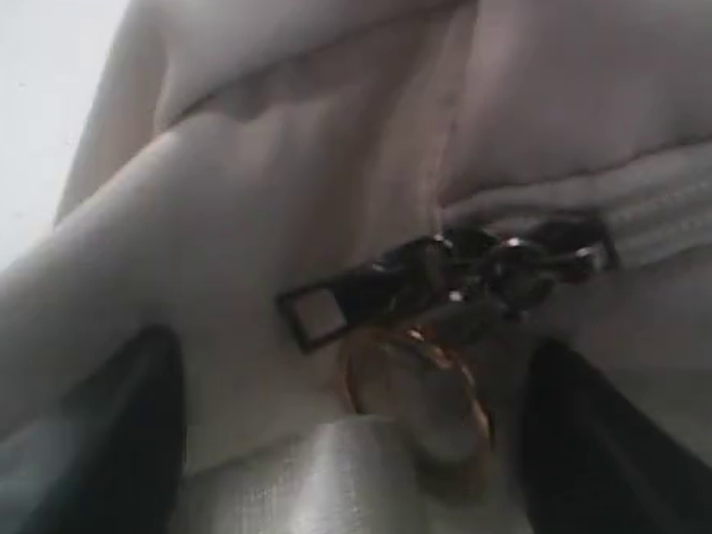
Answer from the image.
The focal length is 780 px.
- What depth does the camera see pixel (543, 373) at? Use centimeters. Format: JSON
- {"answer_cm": 11.6}
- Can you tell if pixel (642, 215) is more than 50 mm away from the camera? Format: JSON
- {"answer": true}
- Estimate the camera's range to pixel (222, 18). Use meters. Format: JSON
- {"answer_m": 0.116}
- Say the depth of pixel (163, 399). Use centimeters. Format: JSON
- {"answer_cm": 11.5}
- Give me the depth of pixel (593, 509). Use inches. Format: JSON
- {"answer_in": 4.0}
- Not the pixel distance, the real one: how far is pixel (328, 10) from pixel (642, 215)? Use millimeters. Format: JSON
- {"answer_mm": 54}
